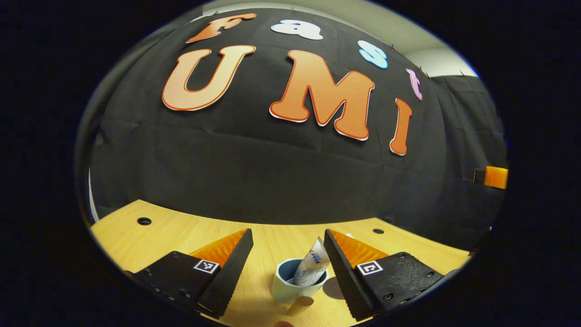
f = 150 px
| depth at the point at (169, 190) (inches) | 15 |
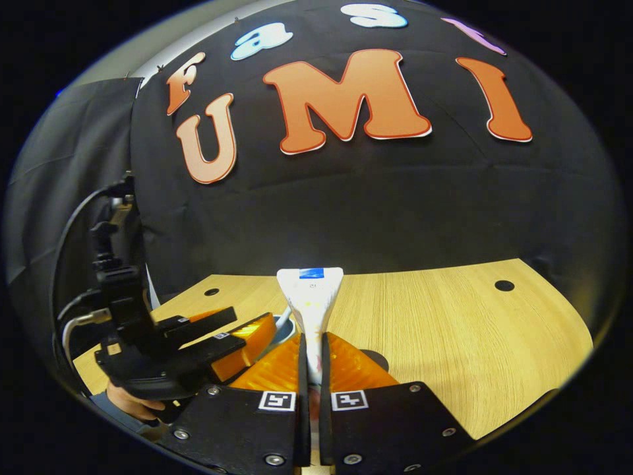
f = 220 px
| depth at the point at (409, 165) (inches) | 15 |
